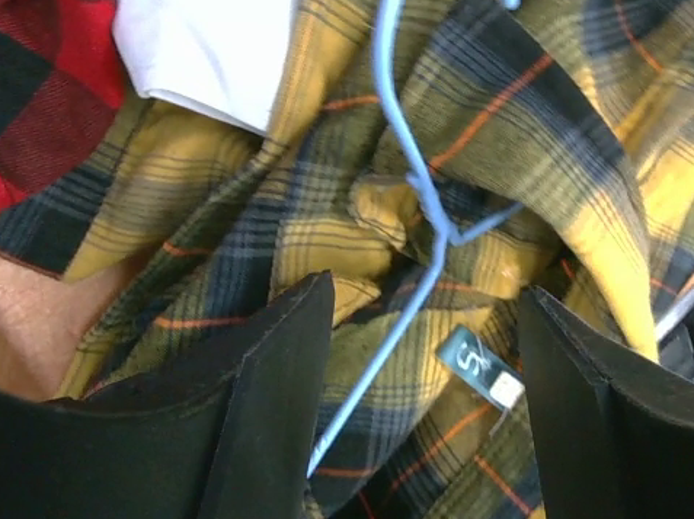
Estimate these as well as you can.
To push the plaid shirt located at x=619, y=106 aside, should the gripper travel along the right or left part of the frame? Answer in JSON.
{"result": "right"}
If the photo were flipped vertically, which side would the plaid shirt located at x=619, y=106 be on, left or right? Answer in JSON.
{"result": "right"}
